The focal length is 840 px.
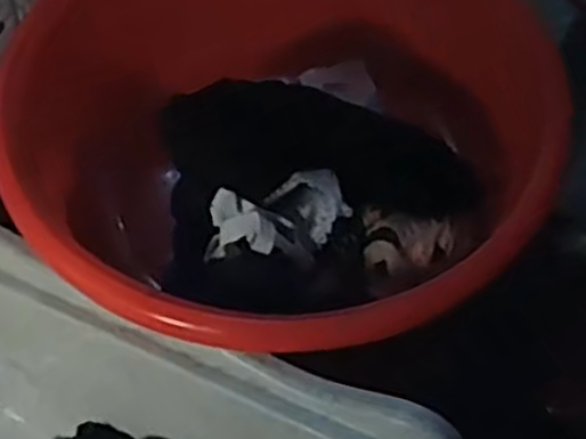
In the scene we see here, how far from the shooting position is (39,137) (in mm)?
850

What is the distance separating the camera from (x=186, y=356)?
0.658 metres

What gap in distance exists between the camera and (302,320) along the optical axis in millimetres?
651

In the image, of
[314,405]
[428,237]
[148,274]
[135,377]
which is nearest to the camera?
[314,405]

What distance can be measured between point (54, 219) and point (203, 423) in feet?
0.706

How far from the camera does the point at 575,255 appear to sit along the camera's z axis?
100.3cm

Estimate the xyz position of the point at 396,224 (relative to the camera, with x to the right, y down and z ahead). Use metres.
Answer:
(0.096, 0.004, 0.780)

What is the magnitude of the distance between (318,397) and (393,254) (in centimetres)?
18.9

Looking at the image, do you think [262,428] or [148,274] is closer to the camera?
[262,428]

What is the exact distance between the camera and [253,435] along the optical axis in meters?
0.657

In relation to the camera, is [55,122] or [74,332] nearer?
[74,332]

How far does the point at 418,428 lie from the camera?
58.5 cm

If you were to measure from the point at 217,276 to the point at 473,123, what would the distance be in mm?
316

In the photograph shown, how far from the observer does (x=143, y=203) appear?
34.89 inches

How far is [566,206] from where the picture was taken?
100.1 centimetres

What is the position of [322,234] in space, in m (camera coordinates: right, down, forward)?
(0.026, 0.013, 0.755)

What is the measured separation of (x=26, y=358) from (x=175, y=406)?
15.9cm

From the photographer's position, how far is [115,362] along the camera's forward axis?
70.6 centimetres

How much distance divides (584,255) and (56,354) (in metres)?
0.615

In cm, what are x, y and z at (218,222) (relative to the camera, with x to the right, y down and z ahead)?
(-6.6, 0.3, 75.0)

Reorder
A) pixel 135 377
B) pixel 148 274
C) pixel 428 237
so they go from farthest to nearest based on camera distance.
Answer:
1. pixel 148 274
2. pixel 428 237
3. pixel 135 377

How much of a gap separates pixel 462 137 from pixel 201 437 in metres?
0.430
